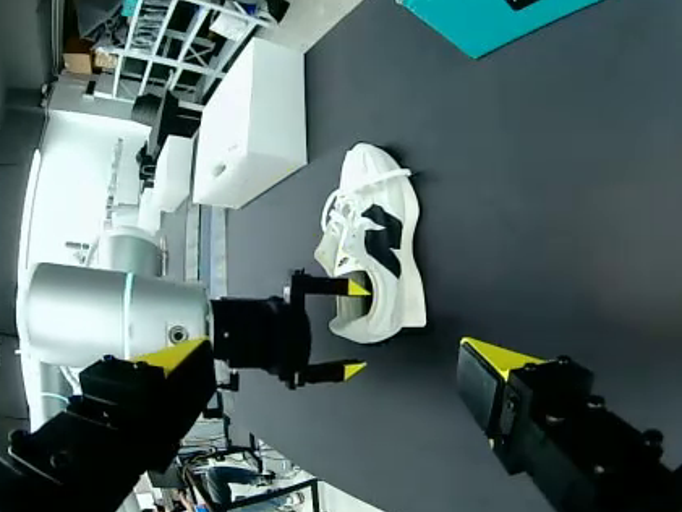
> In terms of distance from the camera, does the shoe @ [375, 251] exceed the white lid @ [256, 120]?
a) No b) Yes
a)
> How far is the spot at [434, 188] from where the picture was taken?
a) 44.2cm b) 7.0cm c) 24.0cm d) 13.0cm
a)
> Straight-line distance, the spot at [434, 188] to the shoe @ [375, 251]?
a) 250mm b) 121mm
b)
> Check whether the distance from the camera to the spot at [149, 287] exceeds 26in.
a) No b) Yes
a)
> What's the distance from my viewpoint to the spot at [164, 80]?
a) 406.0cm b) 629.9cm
a)
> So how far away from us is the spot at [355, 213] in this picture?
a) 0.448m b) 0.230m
a)
